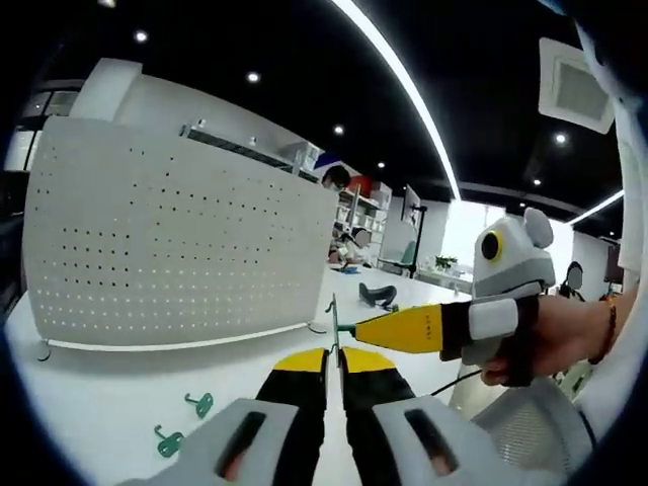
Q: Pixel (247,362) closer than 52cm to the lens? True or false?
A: True
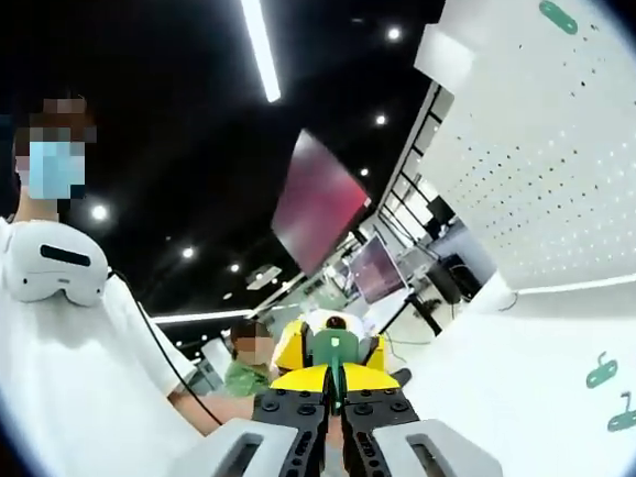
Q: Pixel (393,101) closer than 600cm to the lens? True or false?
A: True
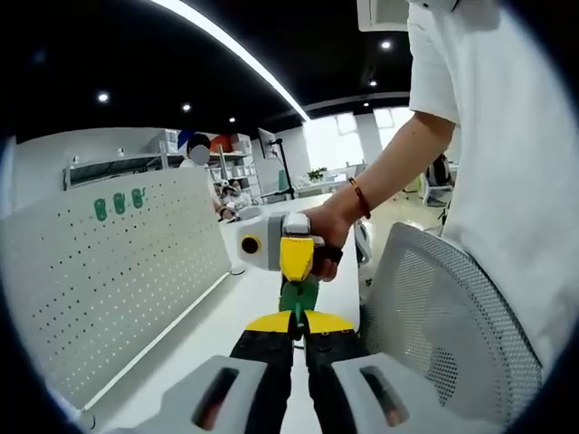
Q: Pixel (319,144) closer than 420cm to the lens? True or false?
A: False
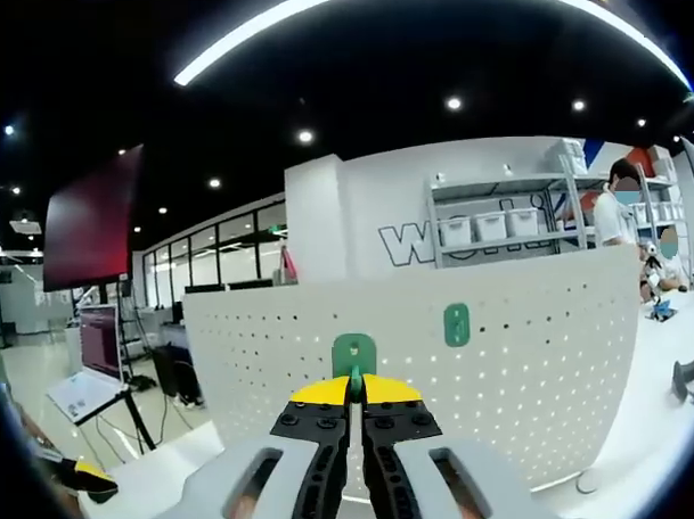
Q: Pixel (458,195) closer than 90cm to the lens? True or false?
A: False
